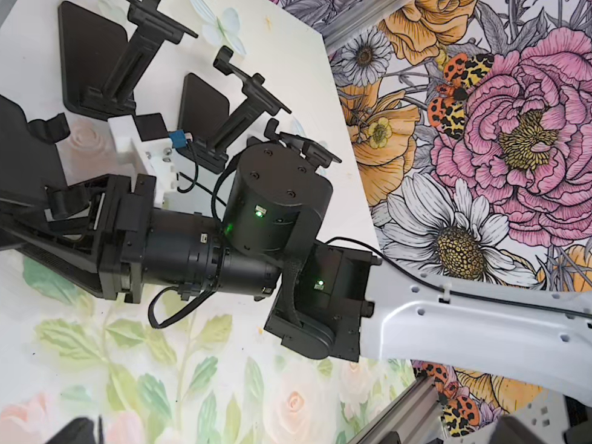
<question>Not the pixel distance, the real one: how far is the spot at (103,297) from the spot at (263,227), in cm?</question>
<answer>15.0 centimetres.</answer>
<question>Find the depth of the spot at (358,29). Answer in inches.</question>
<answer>35.8 inches.</answer>
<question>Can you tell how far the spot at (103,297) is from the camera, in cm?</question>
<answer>32.8 centimetres.</answer>
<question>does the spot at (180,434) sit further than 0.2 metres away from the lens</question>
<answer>Yes.</answer>
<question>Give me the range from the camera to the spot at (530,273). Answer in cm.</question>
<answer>73.4 centimetres.</answer>
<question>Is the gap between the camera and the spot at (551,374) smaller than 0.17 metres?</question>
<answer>No.</answer>
